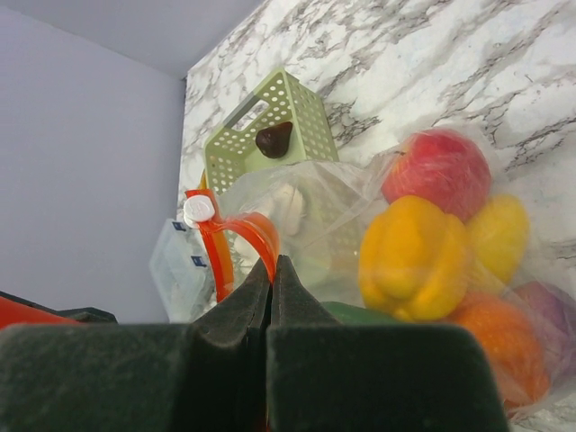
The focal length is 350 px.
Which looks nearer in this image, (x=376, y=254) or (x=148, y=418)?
(x=148, y=418)

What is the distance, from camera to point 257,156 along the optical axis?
61.4 centimetres

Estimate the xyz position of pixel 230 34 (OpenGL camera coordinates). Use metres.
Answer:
(-0.129, 0.396, -0.759)

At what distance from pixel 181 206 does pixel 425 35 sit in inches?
23.85

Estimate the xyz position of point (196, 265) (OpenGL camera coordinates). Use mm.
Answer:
(-172, -87, -650)

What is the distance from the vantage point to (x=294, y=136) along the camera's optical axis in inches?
21.83

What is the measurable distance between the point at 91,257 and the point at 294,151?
50.1 cm

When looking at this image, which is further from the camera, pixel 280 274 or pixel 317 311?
pixel 280 274

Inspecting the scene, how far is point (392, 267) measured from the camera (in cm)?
23.5

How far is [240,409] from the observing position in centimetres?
6.0

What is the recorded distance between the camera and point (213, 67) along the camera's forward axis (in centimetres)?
79.3

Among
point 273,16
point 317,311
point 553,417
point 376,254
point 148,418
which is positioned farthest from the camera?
point 273,16

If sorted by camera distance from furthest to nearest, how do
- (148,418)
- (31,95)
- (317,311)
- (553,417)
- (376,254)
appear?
(31,95), (553,417), (376,254), (317,311), (148,418)

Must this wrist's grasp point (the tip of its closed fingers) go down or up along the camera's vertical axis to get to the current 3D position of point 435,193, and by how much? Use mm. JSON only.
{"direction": "up", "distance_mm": 38}

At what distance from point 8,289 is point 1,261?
0.05 meters

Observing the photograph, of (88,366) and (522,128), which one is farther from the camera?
(522,128)

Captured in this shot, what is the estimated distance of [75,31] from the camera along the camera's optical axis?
769 mm

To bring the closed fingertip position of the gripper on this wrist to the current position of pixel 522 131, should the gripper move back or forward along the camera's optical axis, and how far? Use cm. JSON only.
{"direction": "forward", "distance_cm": 17.7}

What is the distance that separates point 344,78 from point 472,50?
0.576 ft

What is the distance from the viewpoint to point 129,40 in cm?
79.6

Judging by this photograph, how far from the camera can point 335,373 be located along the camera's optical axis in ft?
0.10

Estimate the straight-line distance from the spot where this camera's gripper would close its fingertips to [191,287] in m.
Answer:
0.55

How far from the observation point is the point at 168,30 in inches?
30.20

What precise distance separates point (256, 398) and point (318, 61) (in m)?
0.56

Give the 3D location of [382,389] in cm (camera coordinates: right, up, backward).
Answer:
(0.8, -1.5, -3.0)

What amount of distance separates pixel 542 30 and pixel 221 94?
575 millimetres

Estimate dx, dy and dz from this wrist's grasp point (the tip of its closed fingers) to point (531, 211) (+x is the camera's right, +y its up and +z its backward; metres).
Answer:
(0.221, 0.025, -0.163)
